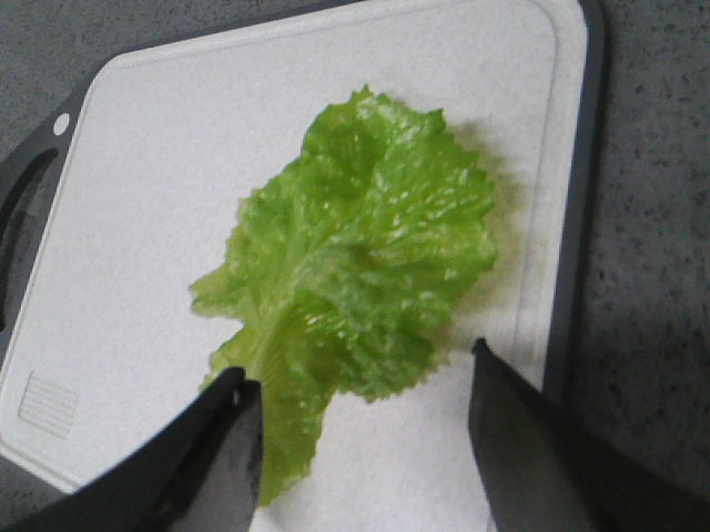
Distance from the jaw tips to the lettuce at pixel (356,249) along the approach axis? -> 7.3 cm
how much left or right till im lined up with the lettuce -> Left 0.2 cm
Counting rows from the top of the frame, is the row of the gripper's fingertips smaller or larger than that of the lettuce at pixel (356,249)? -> Larger
